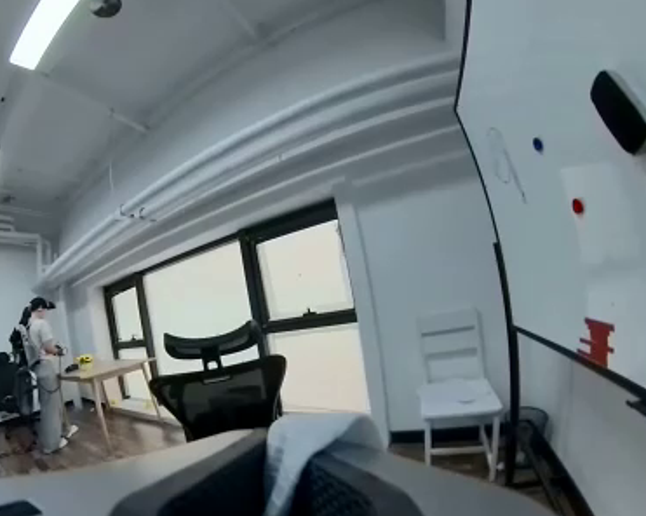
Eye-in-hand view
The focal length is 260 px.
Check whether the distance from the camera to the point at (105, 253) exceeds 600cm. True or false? False.
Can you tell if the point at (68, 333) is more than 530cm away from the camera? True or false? False.
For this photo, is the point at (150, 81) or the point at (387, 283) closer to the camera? The point at (387, 283).
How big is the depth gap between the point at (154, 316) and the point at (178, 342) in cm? 197cm.
